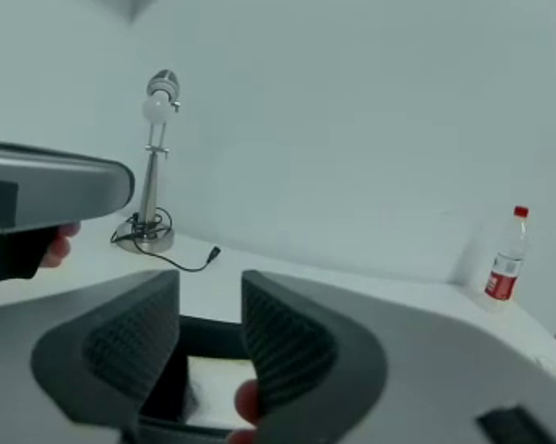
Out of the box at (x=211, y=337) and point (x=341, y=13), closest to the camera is the box at (x=211, y=337).
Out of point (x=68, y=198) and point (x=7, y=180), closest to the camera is point (x=7, y=180).
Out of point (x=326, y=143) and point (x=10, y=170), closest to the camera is point (x=10, y=170).
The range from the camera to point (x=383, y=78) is 51.8cm.
